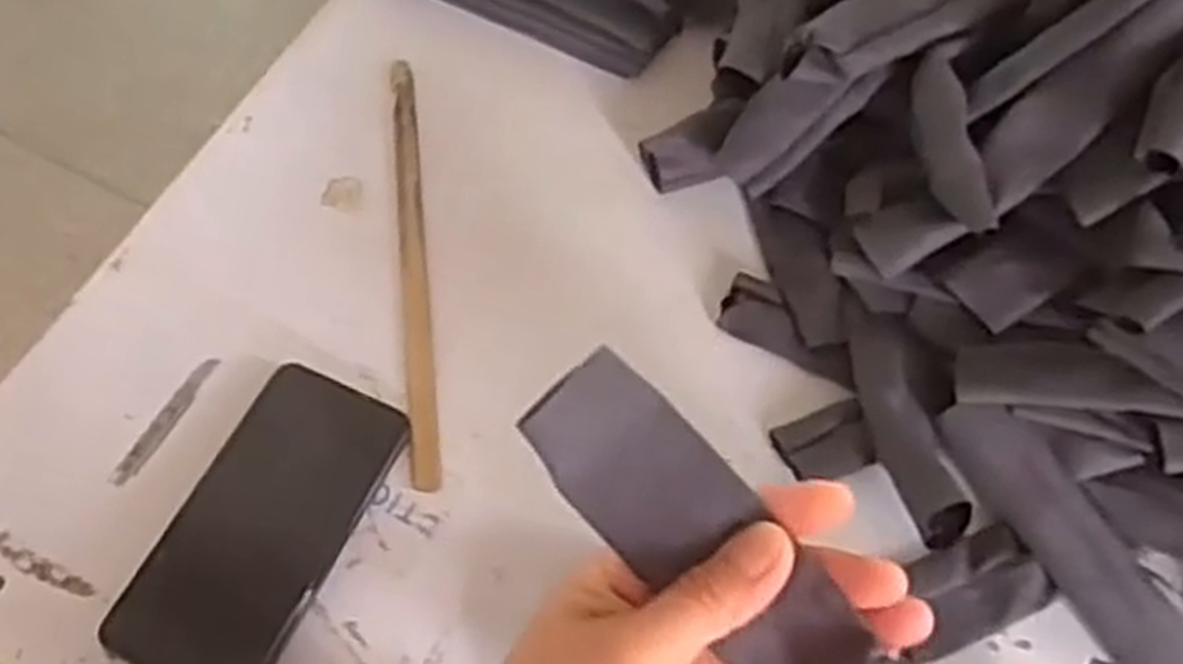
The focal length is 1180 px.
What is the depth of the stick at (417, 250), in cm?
64.3
